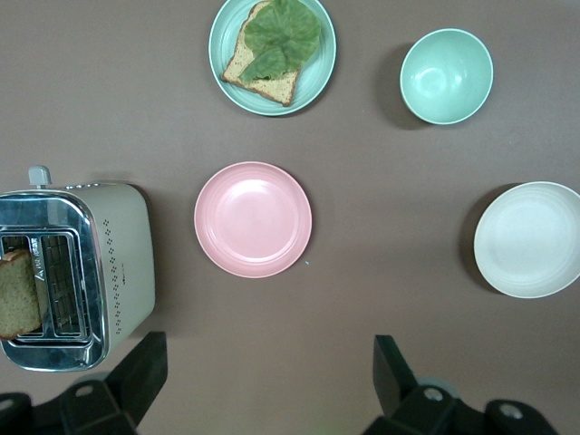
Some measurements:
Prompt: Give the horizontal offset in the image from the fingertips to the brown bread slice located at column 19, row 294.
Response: Left: 13.6 inches.

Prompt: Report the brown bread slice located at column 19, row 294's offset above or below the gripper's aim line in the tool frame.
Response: Down: 2.3 inches.

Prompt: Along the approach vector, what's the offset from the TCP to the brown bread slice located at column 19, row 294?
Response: 11.1 inches.

